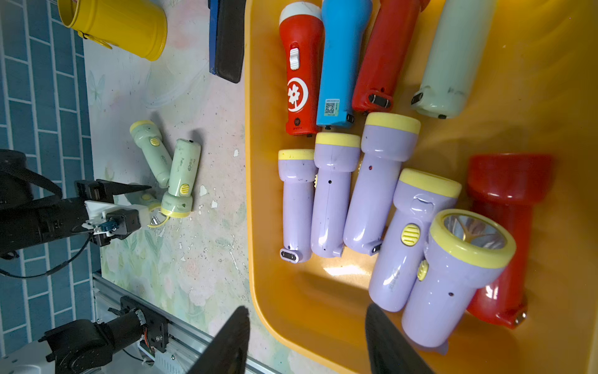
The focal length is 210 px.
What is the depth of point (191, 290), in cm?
40.7
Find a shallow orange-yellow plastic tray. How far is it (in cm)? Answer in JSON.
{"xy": [532, 105], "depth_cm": 16.5}
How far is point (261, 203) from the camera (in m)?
0.23
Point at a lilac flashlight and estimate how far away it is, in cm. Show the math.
Location: (389, 139)
Edges: (360, 252), (395, 114)
Apparent span = √((395 - 360)² + (252 - 114)²) = 142 px
Actual span ≈ 11.9 cm
Depth = focal length × actual span / apparent span = 210 × 11.9 / 142 = 17.6 cm
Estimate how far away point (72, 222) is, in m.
0.32
